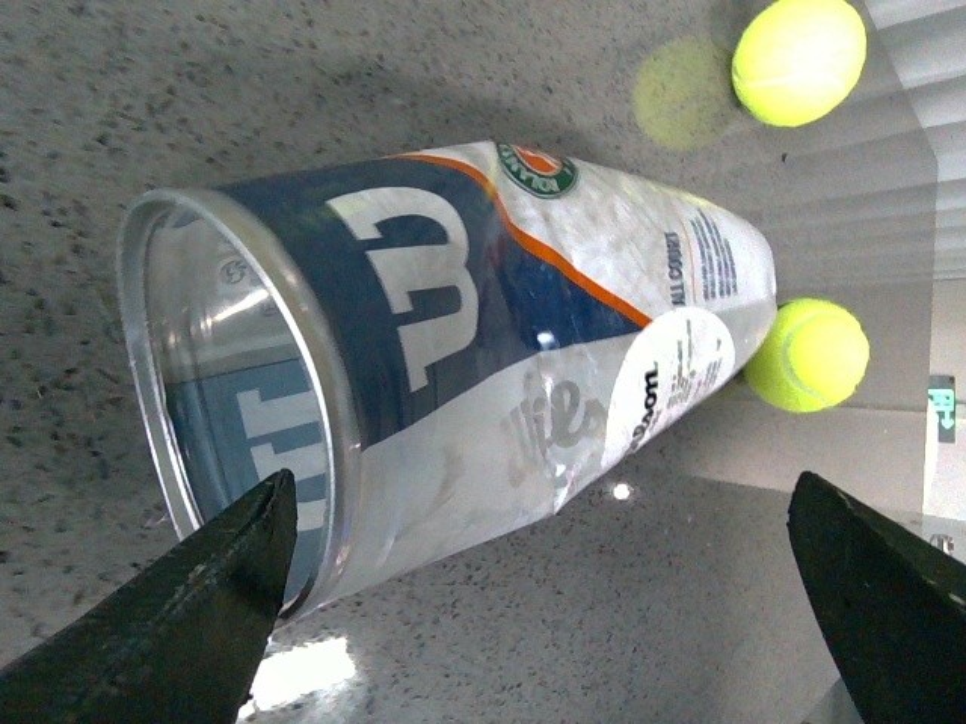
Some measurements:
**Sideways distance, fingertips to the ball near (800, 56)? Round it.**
Right 6 inches.

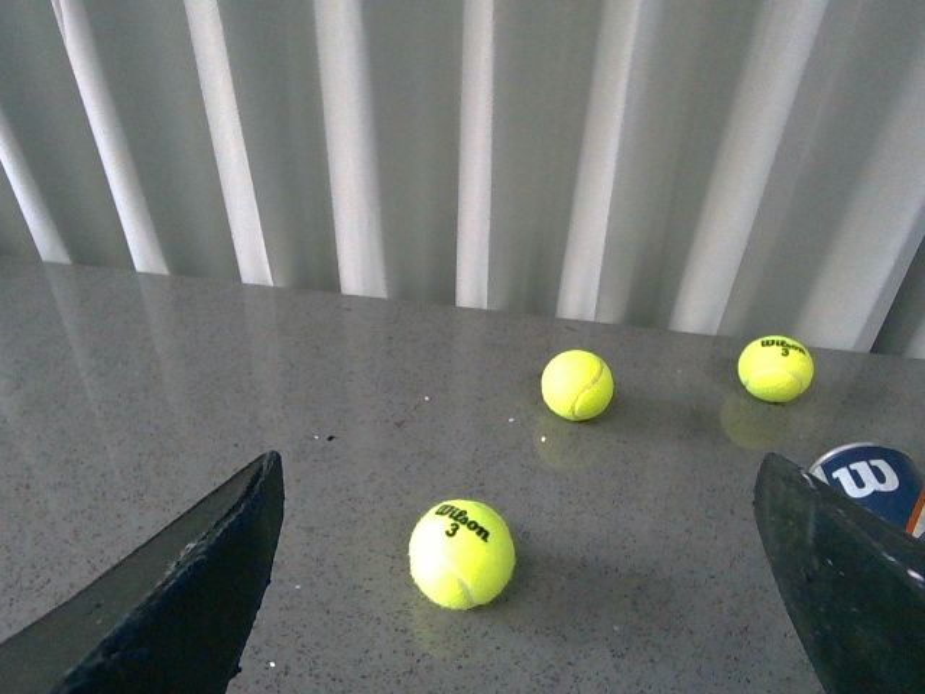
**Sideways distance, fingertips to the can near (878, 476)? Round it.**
Right 10 inches.

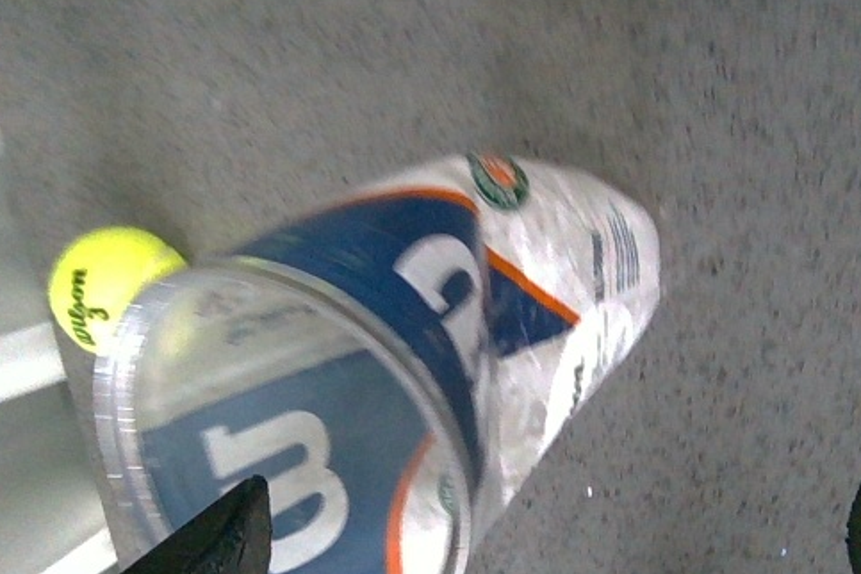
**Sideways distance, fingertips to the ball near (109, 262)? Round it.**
Left 8 inches.

